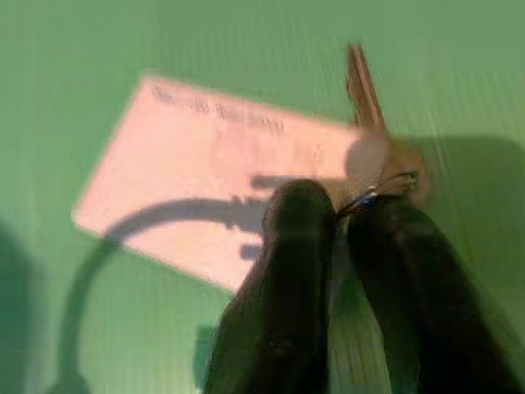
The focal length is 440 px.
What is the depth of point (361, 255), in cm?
9.4
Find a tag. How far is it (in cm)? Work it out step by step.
Pixel: (195, 162)
Opposite edges: (193, 273), (264, 105)
Span in the image = sqrt((264 - 193)**2 + (273 - 105)**2) = 182 px
Physical span ~ 5.2 cm
Depth = focal length * physical span / span in the image = 440 * 5.2 / 182 = 12.6 cm
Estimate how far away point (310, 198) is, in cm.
10.0
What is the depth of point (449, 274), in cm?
6.8
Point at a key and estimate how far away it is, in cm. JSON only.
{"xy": [404, 159], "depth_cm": 11.9}
